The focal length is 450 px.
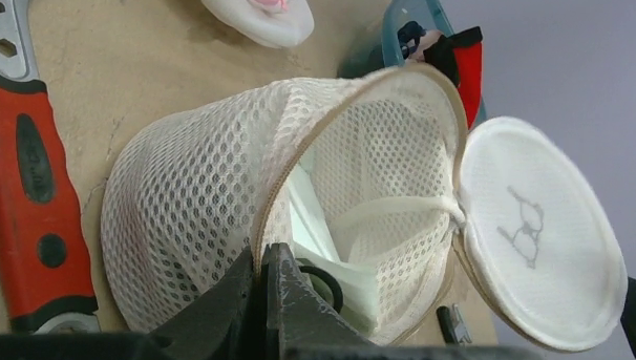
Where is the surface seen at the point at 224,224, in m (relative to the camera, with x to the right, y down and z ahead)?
(-0.034, 0.016, 0.159)

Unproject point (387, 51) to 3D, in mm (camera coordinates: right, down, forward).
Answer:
(67, -124, 439)

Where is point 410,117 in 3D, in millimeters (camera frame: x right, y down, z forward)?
(46, -31, 226)

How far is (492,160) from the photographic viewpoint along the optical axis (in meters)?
0.321

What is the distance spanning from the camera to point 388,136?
0.750 ft

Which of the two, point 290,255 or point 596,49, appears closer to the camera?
point 290,255

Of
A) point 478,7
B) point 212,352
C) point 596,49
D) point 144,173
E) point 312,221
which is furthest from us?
point 478,7

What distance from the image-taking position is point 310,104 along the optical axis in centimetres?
16.9

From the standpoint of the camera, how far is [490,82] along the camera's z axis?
814 mm

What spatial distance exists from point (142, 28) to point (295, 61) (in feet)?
0.603

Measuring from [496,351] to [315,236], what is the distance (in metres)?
0.172

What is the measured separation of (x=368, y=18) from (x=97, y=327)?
0.601 m

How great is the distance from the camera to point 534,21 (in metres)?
0.792

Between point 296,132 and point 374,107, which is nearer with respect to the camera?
point 296,132

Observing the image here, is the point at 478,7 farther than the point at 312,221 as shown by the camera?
Yes

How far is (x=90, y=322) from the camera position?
18.6 cm

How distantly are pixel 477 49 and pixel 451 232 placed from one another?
0.475m

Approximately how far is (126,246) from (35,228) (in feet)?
0.119

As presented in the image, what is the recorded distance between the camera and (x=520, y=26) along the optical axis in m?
0.803

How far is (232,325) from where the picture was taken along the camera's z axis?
0.082 metres

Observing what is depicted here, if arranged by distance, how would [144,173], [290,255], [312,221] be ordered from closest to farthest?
[290,255] → [144,173] → [312,221]

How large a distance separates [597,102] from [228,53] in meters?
0.620

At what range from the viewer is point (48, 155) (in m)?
0.189
